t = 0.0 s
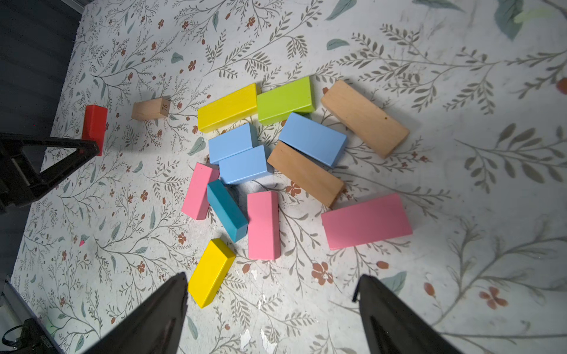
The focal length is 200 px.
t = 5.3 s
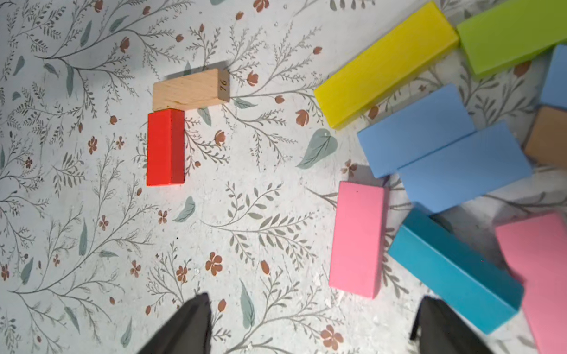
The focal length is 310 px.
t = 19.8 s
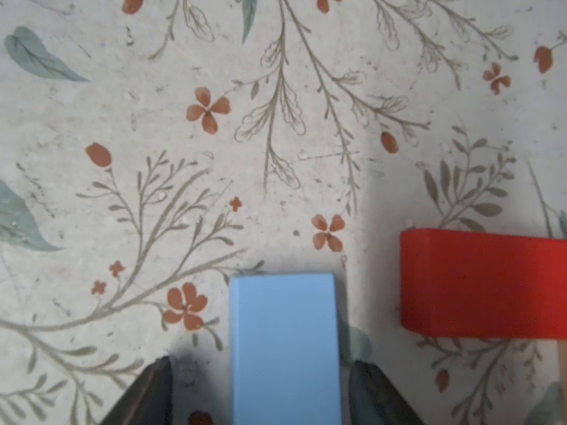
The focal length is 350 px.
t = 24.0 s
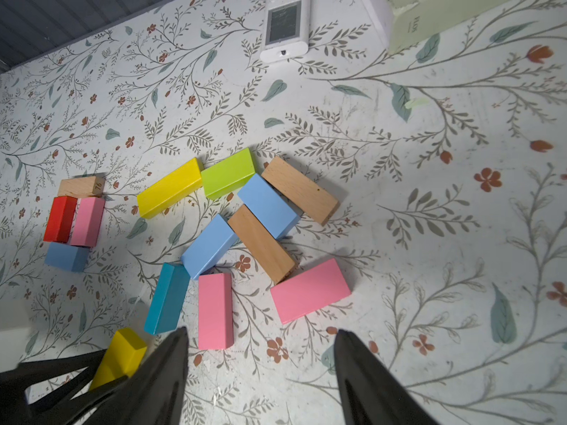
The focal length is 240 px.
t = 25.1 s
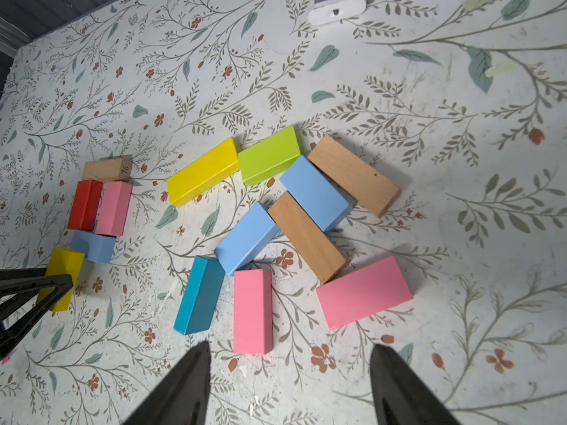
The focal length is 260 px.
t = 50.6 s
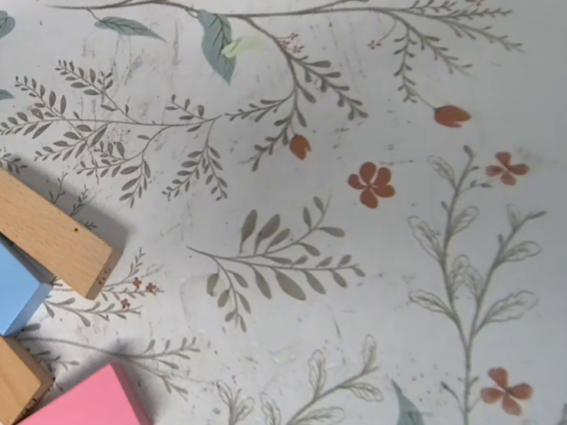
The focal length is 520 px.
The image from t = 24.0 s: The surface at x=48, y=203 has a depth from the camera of 35 cm.
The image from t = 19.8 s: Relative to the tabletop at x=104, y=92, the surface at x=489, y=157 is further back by 3 cm.
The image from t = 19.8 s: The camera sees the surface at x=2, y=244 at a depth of 9 cm.
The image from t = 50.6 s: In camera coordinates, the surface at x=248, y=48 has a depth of 25 cm.
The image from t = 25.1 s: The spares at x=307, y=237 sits 21 cm from the camera.
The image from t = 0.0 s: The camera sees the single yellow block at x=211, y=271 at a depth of 21 cm.
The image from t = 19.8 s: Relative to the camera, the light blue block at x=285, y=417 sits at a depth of 9 cm.
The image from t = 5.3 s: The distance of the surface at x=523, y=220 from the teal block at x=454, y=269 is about 4 cm.
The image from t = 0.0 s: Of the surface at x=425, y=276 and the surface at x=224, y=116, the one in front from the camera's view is the surface at x=425, y=276.
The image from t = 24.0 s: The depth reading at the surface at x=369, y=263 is 20 cm.
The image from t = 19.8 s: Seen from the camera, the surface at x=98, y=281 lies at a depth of 10 cm.
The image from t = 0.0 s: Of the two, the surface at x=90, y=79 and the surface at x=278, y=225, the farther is the surface at x=90, y=79.
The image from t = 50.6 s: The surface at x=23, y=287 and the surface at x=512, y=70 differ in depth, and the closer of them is the surface at x=23, y=287.
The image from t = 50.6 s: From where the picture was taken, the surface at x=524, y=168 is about 24 cm away.
